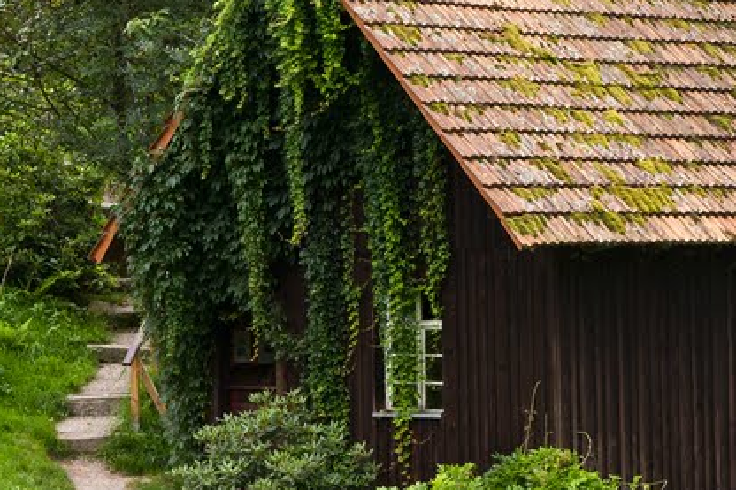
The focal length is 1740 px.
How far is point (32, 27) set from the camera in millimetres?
24587

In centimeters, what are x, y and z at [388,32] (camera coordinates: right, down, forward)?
(20, -209, 1709)

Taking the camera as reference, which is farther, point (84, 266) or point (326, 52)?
point (84, 266)

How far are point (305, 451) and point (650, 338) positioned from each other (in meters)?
3.70

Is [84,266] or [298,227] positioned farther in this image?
[84,266]

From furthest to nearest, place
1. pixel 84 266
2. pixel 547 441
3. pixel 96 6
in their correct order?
pixel 84 266 > pixel 96 6 > pixel 547 441

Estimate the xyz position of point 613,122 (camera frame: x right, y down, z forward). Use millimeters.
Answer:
(2481, -1235, 17482)

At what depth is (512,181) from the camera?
15920 millimetres

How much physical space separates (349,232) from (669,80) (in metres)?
3.83

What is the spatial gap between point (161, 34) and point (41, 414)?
5.42 m

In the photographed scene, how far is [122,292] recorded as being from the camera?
30285 mm

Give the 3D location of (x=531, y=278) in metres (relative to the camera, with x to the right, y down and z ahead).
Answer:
(1.57, 0.32, 16.65)

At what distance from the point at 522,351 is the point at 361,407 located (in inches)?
90.3

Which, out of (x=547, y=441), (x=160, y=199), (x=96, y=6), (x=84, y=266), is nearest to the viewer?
(x=547, y=441)

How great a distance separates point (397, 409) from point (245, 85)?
391 cm

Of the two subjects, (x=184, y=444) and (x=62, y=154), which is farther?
(x=62, y=154)

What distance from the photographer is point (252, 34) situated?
18.7 metres

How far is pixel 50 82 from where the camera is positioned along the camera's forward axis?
26.4 meters

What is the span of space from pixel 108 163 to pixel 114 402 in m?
3.44

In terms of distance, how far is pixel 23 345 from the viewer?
26.1 metres

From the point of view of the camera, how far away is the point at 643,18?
1939 centimetres

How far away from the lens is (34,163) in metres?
28.9

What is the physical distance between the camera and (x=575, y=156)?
16.7 m
